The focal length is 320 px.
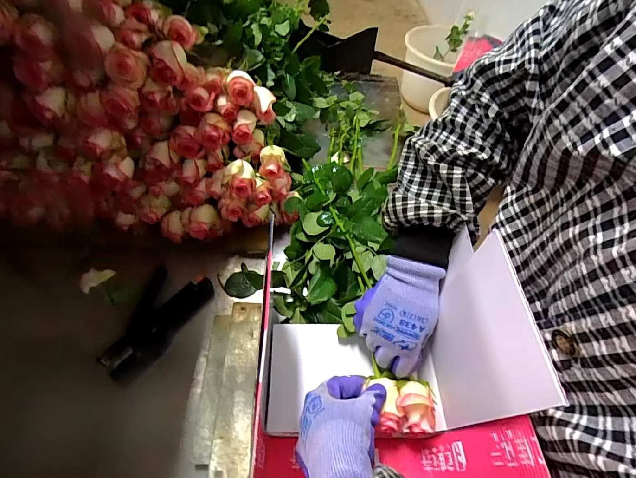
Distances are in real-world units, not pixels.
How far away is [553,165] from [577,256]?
6.2 cm

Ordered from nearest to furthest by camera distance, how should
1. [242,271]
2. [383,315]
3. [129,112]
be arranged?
[383,315]
[129,112]
[242,271]

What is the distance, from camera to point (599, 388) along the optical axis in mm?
186

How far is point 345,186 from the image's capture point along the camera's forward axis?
1.816 feet

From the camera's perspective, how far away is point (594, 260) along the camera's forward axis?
183 millimetres

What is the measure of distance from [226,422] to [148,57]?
47.3 centimetres

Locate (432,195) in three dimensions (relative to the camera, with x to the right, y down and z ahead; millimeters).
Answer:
(121, -47, 348)

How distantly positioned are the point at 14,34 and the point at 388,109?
2.499 ft

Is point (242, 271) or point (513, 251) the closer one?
point (513, 251)

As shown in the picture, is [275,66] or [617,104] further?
[275,66]

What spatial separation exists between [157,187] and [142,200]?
0.126ft

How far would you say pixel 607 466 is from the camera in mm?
165

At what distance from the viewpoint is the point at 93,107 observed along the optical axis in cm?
42.1

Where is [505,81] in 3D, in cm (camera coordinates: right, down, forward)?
(16.9, -14.3, 29.6)

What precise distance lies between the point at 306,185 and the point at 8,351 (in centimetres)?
53.1

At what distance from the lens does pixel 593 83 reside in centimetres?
17.6

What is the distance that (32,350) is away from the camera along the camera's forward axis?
18.53 inches

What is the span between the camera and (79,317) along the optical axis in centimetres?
49.6

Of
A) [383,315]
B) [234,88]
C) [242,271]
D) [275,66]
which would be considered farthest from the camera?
[275,66]

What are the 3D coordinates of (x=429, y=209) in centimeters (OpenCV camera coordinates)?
(11.0, -2.9, 32.2)

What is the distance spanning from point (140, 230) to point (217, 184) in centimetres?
19.4

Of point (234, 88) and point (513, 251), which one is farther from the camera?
point (234, 88)

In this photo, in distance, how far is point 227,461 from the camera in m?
0.37
